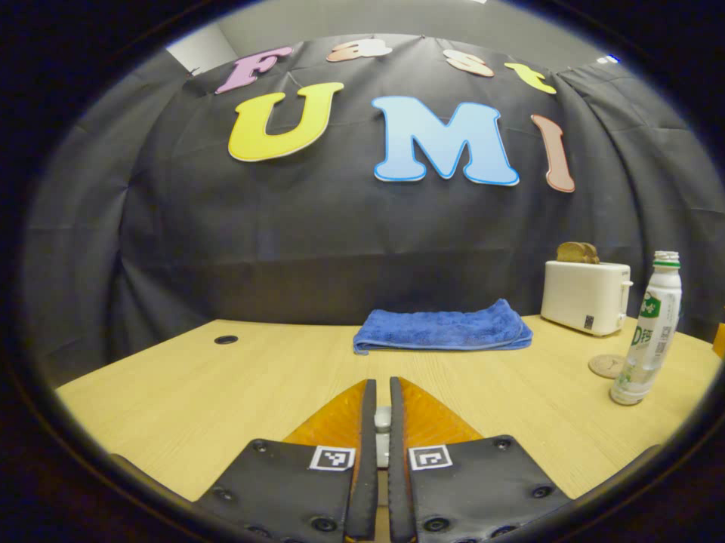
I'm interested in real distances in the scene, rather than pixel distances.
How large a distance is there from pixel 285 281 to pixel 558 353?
0.62 m

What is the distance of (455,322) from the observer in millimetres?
494

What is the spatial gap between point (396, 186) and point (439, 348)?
0.41 metres

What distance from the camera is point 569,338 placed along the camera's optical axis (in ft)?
1.12

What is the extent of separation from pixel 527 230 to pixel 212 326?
906mm

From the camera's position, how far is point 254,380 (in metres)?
0.32

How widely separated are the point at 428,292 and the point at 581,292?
0.36 m

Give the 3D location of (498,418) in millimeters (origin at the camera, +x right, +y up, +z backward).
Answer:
(150, -188, -191)

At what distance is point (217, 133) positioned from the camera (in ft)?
1.78

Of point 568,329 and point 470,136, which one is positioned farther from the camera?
point 470,136

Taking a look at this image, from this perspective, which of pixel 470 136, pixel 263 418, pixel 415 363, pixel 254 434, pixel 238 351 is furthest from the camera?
pixel 470 136

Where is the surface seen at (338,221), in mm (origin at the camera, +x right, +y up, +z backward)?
(-55, 131, -542)

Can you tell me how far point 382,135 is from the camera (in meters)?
0.51

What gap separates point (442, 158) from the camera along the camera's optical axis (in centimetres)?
50.6

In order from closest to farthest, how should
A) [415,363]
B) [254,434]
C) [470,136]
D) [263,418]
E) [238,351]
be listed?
1. [254,434]
2. [263,418]
3. [415,363]
4. [238,351]
5. [470,136]

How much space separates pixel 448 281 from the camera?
534 mm

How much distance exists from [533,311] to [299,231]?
648 mm

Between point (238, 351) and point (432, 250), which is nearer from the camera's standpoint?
point (238, 351)

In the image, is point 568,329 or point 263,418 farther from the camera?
point 568,329

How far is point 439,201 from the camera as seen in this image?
1.697 ft

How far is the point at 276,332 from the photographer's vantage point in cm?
54.9

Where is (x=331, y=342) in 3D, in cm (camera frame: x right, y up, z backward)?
(-6.9, -17.1, -49.3)

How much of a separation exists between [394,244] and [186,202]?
639 millimetres
